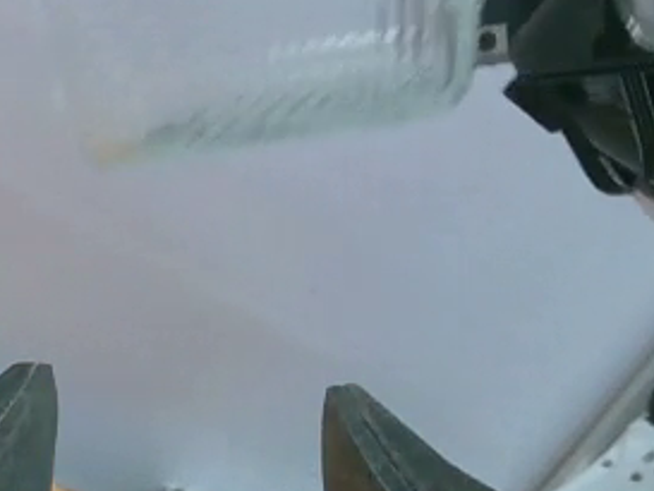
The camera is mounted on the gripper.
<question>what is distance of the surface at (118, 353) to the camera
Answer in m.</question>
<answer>roughly 0.81 m</answer>
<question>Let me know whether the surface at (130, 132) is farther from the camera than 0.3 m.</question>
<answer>no</answer>
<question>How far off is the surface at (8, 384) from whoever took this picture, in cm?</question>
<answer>roughly 13 cm</answer>
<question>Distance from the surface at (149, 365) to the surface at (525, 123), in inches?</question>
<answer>roughly 14 in</answer>
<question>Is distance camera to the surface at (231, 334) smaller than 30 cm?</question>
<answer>no</answer>
